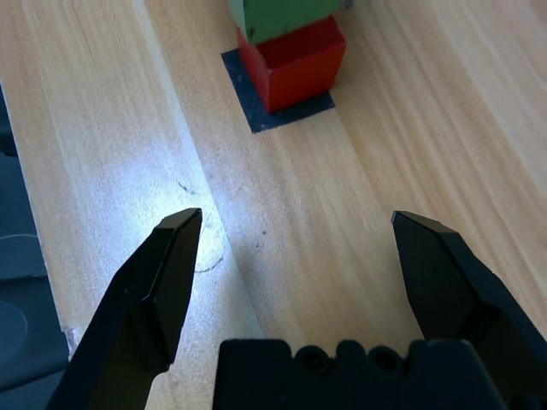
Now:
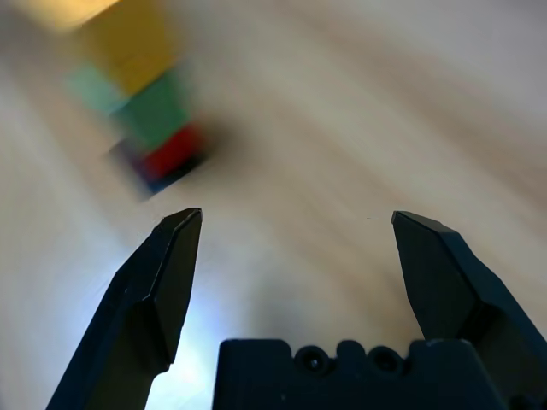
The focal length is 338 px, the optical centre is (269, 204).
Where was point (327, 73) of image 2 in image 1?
[505, 25]
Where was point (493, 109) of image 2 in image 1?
out of view
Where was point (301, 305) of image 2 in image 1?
[386, 309]
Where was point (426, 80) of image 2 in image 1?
out of view
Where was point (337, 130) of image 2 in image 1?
[491, 108]
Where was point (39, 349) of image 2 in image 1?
[96, 264]
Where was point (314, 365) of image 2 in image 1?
on the gripper
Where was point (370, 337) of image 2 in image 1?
hidden
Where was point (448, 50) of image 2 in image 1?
out of view
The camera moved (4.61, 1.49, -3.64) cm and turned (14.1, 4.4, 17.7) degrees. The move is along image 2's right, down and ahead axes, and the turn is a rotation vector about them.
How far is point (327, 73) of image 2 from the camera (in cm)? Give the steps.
In image 1: (505, 25)
Lens distortion: small
With the camera's turn undone = (505, 25) rotated by (-14.1, -4.4, -17.7) degrees = (403, 76)
Parallax in x = 403 - 327 = 76 px
Pixels from centre = 403 - 269 = 134 px
Depth = (focal length * move right - pixels from centre * move ahead) / parallax = (338 * 4.61 - 134 * (-3.64)) / 76 = (1558.18 - (-487.76)) / 76 = 2045.94 / 76 = 26.9 cm
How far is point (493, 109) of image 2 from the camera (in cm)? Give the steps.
In image 1: out of view, so can't triangulate
Depth: about 24.2 cm
